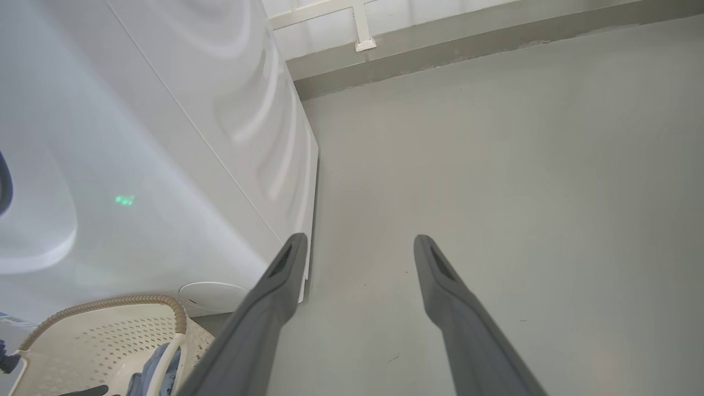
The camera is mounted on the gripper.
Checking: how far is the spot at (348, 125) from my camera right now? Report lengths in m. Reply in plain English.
0.726 m, roughly.
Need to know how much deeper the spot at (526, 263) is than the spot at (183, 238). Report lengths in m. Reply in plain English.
The spot at (526, 263) is 0.087 m farther back.
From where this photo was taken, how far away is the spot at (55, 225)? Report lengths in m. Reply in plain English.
0.276 m from the camera.
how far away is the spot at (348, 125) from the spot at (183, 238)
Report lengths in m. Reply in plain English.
I'd say 0.536 m.
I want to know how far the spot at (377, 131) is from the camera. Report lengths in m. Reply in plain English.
Roughly 0.671 m.
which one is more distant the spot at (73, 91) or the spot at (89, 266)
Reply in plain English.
The spot at (89, 266) is further away.
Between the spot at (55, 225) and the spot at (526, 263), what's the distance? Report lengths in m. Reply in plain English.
Around 0.572 m.
